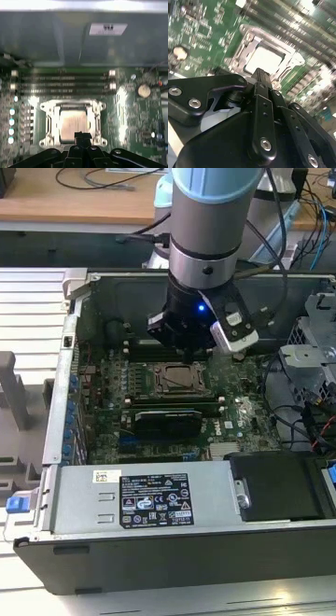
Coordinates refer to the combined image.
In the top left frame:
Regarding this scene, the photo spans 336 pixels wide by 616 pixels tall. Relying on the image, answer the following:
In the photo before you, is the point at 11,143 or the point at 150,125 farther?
the point at 150,125

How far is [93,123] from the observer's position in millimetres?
210

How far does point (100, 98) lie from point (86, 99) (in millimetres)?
22

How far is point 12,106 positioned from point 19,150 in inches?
2.61

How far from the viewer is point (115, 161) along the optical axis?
108mm

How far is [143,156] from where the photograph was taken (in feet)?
0.724

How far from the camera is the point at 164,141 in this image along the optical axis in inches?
8.78

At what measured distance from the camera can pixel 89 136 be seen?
14.8 cm

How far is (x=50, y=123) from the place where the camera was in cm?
20.5

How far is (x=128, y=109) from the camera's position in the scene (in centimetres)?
22.2

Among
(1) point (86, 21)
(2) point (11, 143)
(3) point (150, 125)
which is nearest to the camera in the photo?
(1) point (86, 21)

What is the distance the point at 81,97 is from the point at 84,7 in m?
0.131

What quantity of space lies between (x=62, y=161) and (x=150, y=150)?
0.176 m

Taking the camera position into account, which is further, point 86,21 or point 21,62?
point 21,62

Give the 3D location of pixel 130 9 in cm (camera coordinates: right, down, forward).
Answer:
(3.6, -5.9, 11.1)

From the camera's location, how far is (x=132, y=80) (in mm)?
225

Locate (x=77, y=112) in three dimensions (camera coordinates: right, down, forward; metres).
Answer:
(-0.010, 0.043, 0.208)

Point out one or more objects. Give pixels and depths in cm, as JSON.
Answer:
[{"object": "cpu", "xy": [72, 124], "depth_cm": 20.6}]
